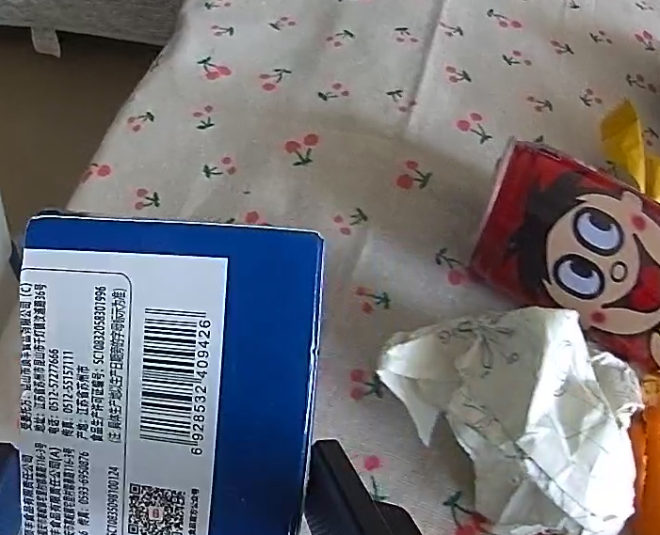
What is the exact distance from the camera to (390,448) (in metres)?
0.18

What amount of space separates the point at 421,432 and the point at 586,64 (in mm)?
208

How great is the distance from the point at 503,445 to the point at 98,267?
0.355 ft

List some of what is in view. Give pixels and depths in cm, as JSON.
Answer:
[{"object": "cherry-print tablecloth", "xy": [350, 20], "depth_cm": 27.3}]

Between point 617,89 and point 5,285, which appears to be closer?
point 5,285

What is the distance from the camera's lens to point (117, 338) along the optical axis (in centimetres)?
9.8

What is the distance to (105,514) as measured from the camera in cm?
9.8

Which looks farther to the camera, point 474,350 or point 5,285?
point 5,285

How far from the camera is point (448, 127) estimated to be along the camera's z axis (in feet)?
0.79

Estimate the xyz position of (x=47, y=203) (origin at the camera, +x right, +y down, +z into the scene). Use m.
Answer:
(-0.318, -0.077, 0.604)

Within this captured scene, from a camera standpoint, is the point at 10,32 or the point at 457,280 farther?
the point at 10,32

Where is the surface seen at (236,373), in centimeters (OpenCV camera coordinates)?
(-1.6, 1.8, 9.9)

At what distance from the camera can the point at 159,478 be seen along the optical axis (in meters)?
0.10

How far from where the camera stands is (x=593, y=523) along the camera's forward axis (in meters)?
0.14

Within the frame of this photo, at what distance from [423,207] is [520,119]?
7.1cm

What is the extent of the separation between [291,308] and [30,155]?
66.2 cm

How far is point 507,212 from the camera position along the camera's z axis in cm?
17.2

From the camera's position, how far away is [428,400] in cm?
16.1
